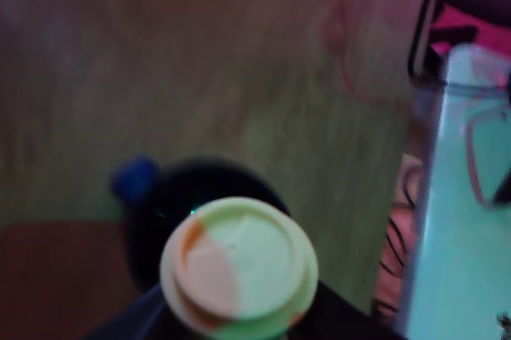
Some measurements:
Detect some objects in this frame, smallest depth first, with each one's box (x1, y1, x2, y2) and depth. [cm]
1. black round container: [128, 160, 289, 291]; 21.2 cm
2. blue plastic object: [111, 157, 160, 208]; 27.2 cm
3. black cable: [402, 165, 423, 209]; 33.9 cm

